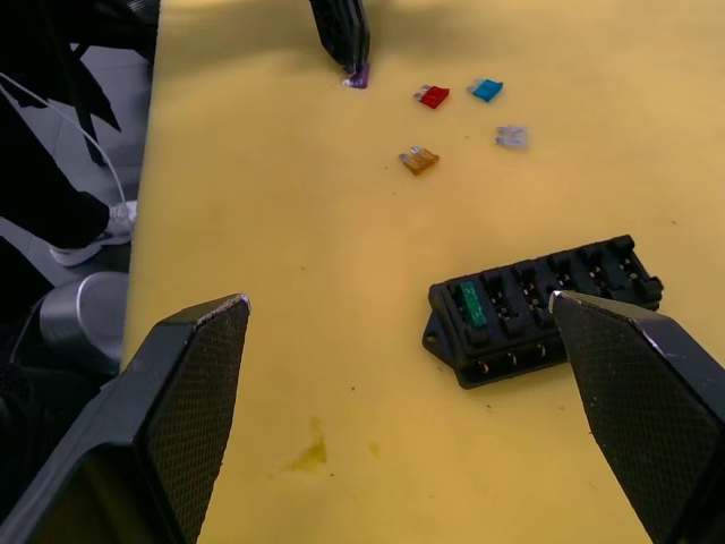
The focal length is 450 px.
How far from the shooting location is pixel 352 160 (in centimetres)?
26.3

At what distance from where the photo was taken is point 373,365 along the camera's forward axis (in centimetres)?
20.3

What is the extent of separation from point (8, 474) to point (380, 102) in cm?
32.4

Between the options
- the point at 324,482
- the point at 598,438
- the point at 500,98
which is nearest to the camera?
the point at 598,438

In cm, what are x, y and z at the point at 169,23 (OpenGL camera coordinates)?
(-15.4, 19.5, -33.9)

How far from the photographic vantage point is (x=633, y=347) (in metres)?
0.074

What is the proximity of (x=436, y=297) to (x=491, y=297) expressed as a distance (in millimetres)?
24

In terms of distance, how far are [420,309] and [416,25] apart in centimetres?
22.9

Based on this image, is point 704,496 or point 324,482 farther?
point 324,482

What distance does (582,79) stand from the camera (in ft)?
0.954

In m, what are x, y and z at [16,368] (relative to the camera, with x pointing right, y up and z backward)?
(-0.237, -0.067, -0.292)

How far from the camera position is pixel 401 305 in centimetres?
21.7

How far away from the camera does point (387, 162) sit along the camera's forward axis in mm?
262

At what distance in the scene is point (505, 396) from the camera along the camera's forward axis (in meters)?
0.194

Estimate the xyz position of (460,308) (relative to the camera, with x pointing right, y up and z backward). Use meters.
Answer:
(0.041, -0.017, -0.190)

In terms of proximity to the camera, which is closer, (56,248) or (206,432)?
(206,432)

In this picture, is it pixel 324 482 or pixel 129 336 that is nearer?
pixel 324 482

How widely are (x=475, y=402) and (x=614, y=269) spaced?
0.276ft

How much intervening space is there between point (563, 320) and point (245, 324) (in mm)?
75

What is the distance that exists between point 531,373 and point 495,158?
12.9 centimetres

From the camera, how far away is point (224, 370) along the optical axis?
88 mm

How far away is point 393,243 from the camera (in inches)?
9.21

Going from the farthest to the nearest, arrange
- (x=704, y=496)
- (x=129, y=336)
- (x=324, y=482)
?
(x=129, y=336), (x=324, y=482), (x=704, y=496)
